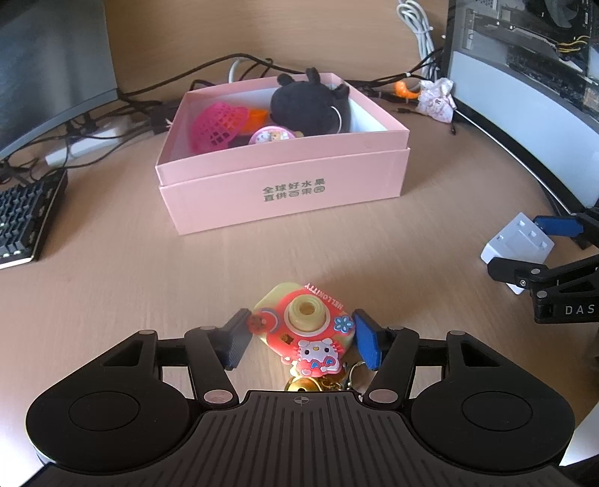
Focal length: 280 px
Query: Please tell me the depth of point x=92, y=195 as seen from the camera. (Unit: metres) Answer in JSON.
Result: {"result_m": 0.277}
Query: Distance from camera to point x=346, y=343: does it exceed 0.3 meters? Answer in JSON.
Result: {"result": false}
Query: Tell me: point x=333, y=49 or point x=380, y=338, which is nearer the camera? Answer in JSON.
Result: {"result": "point x=380, y=338"}
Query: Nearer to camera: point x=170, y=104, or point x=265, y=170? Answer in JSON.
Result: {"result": "point x=265, y=170"}
